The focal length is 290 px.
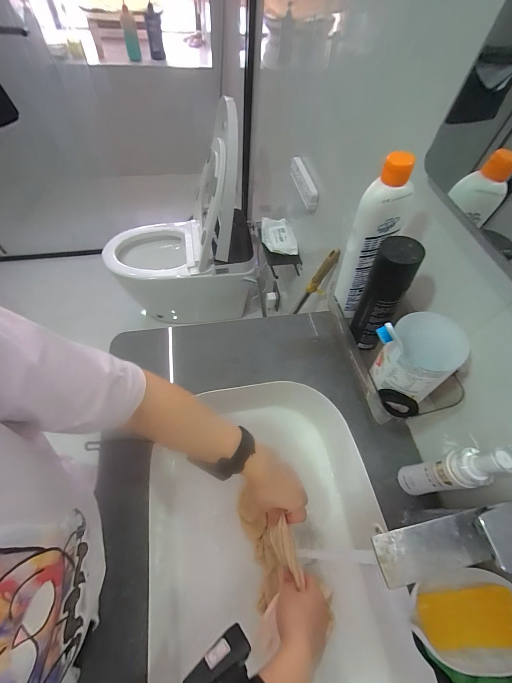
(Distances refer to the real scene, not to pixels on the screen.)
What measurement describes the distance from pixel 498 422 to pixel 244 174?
237.0 cm

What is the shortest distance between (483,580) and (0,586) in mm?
455

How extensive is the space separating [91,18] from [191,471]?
8.852 ft

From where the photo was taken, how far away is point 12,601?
18.7cm

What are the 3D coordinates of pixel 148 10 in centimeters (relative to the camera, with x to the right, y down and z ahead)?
(-65.4, -201.6, 174.6)

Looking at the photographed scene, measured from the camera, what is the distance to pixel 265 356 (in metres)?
0.547

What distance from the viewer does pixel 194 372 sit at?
52.6 cm

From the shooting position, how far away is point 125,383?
28.0cm

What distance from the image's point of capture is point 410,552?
0.276 meters

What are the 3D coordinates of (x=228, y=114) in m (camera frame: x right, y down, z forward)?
(-0.098, -0.811, 1.023)

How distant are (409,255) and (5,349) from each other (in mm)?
388

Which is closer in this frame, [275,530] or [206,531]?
[275,530]

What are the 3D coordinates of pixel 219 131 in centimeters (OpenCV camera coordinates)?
(-14.1, -82.0, 111.9)

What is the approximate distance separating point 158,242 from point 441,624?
1.547m

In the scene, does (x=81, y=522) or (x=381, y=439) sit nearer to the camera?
(x=81, y=522)

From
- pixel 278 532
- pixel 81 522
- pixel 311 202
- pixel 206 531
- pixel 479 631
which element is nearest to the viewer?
pixel 81 522

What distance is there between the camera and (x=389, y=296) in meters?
0.382

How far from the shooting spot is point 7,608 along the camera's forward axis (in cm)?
18.3

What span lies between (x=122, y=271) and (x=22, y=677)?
129.1 centimetres

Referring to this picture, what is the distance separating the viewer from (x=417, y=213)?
0.402 meters

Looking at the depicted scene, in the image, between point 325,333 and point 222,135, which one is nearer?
point 325,333

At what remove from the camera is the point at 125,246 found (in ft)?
4.659

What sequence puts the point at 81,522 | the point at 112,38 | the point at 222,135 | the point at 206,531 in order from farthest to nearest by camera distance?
the point at 112,38, the point at 222,135, the point at 206,531, the point at 81,522
